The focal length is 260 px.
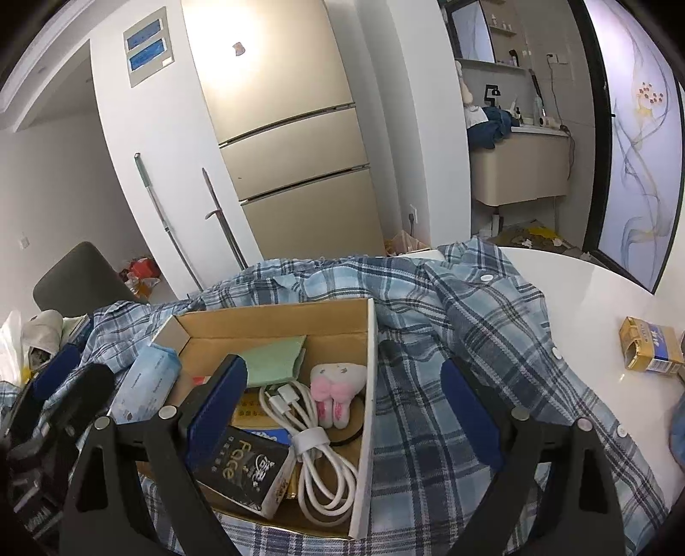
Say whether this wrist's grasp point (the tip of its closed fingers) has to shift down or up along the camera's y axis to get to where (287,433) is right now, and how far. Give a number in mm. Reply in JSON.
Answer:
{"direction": "down", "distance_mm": 63}

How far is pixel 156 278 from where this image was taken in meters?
2.38

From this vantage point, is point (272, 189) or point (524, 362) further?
point (272, 189)

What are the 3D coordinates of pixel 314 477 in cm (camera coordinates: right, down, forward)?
(-1.6, 11.2, 12.3)

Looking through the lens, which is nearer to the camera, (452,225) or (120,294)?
(120,294)

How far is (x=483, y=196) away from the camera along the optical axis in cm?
116.0

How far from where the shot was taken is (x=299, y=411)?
160 mm

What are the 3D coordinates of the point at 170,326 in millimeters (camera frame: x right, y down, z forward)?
(-204, 49, 263)

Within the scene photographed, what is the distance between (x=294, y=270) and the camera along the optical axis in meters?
0.31

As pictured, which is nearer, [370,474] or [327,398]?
[370,474]

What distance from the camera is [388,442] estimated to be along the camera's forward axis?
0.16 meters

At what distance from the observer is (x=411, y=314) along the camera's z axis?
230 millimetres

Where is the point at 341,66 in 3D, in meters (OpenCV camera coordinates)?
(0.001, -0.775, 0.691)

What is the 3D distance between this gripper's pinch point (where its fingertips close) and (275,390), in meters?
0.08

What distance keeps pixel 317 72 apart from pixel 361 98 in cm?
60.5

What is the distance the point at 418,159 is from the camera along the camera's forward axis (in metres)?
1.06

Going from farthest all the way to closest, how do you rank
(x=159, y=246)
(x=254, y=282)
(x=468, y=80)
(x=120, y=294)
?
(x=159, y=246)
(x=468, y=80)
(x=120, y=294)
(x=254, y=282)

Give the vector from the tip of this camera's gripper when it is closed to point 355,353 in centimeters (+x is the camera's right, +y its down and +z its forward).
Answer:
(1.1, 2.3, 9.8)

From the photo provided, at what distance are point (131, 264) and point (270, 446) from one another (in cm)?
326.9

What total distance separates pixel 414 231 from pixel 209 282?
1383 millimetres

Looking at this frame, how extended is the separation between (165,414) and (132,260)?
3411mm

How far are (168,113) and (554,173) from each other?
2224 mm

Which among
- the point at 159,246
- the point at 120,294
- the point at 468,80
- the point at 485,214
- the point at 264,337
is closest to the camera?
the point at 264,337

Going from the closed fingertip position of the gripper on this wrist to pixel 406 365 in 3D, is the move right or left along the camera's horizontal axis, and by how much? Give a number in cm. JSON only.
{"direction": "right", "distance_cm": 5.1}

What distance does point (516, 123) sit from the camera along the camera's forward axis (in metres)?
0.88

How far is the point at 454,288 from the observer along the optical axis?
21.0cm

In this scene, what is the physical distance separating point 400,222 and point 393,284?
58.21 inches
